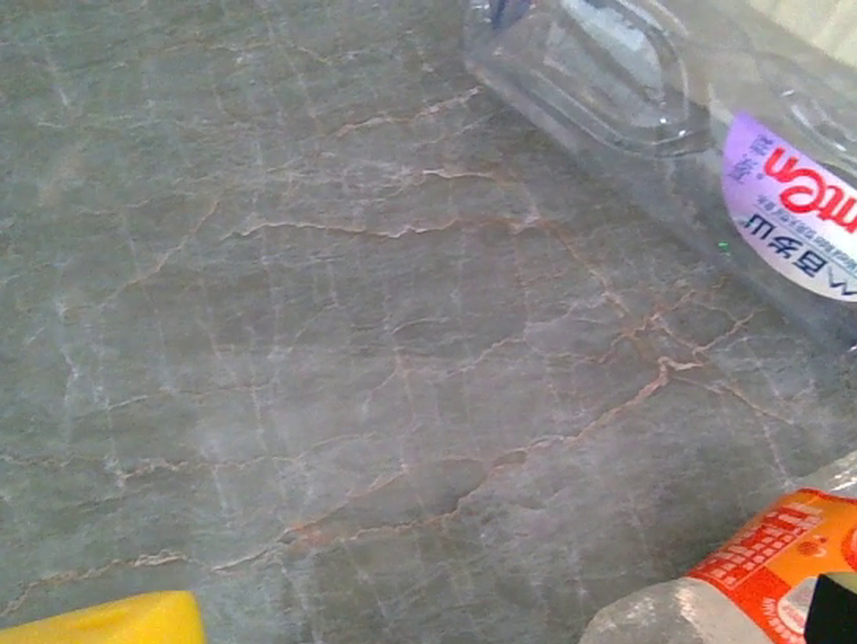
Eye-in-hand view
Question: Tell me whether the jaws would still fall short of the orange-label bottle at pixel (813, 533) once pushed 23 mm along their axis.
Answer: Yes

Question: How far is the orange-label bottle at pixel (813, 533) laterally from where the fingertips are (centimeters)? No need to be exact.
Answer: right 7

